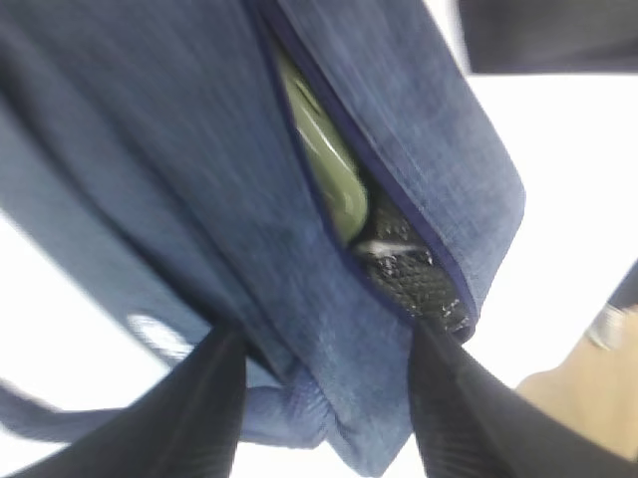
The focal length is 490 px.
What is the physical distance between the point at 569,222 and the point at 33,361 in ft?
1.545

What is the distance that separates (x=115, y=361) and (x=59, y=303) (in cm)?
4.3

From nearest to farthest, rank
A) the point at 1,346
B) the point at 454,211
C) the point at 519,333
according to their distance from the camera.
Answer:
1. the point at 454,211
2. the point at 1,346
3. the point at 519,333

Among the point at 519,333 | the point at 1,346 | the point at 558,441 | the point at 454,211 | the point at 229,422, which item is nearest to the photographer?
the point at 558,441

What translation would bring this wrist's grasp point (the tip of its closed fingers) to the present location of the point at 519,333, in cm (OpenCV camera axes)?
(17.7, 6.7, 32.0)

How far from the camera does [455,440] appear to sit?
0.282 feet

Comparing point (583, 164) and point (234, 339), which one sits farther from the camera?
point (583, 164)

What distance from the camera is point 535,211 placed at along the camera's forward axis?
0.470 m

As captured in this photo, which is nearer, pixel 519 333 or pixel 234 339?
pixel 234 339

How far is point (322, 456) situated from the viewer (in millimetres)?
329

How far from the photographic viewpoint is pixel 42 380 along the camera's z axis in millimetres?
251

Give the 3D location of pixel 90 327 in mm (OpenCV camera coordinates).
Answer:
(-123, 56, 265)

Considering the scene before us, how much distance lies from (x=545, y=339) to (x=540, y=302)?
34 millimetres

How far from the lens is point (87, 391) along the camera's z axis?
10.29 inches

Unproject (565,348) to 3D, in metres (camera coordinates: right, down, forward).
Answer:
(0.235, 0.119, 0.471)

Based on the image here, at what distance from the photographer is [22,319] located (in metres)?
0.250

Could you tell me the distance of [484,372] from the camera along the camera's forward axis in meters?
0.091

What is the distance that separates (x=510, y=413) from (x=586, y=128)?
1.759ft

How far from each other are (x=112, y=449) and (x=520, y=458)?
5.5cm

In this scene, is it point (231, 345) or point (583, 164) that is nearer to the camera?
point (231, 345)

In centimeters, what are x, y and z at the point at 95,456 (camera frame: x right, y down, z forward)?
(-3.0, 3.1, 6.5)

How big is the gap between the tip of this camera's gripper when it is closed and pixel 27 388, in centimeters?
20.2

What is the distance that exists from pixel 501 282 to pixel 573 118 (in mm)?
211

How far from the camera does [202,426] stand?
0.082 metres

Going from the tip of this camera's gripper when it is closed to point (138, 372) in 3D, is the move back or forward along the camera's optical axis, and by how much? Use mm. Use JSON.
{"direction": "forward", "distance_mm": 154}

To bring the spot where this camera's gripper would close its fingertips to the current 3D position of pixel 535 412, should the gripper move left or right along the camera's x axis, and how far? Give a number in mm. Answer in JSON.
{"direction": "right", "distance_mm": 32}

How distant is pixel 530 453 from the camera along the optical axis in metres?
0.066
